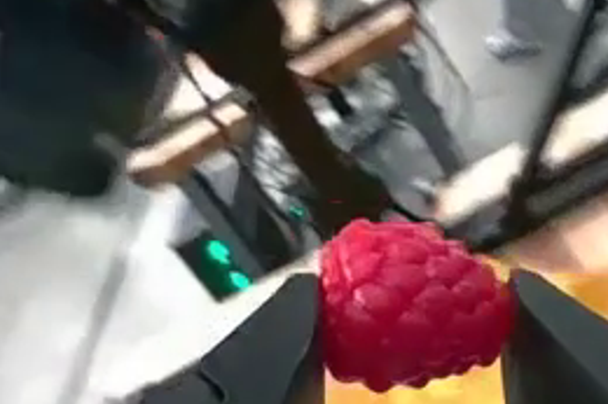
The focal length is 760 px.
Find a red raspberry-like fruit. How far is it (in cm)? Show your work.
Location: (415, 302)
Opposite edges: (417, 225), (417, 386)
Size in the image = 386 − 225 = 161 px
Actual size ≈ 2.2 cm
Distance from the camera = focal length × actual size / size in the image = 760 × 2.2 / 161 = 10.4 cm
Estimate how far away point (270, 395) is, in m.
0.07
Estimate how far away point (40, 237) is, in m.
4.97
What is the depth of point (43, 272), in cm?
450.1
